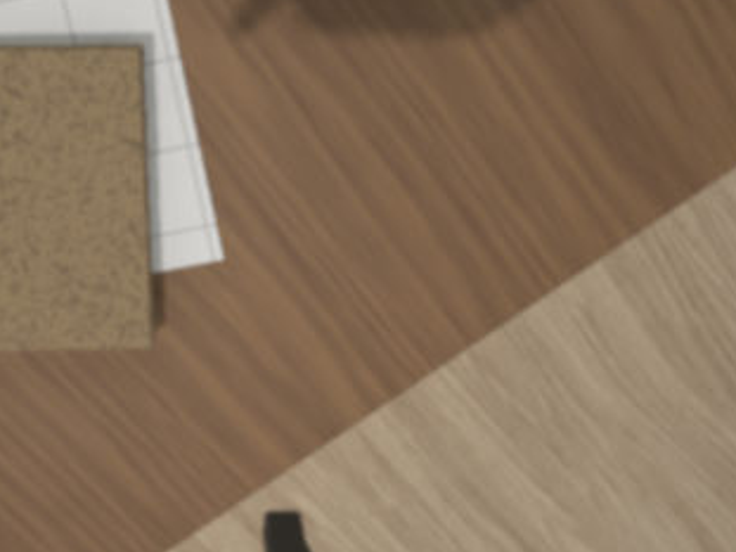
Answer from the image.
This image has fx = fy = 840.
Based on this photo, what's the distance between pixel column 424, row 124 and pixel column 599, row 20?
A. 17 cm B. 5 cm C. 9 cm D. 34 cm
C.
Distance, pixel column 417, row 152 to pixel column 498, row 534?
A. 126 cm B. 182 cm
A.
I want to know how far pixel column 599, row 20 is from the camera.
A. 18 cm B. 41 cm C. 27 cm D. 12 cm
B.
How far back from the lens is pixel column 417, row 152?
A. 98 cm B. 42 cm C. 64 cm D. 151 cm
B.
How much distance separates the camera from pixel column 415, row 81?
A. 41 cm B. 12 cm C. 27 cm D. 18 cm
A.
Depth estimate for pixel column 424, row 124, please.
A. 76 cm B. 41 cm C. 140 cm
B.
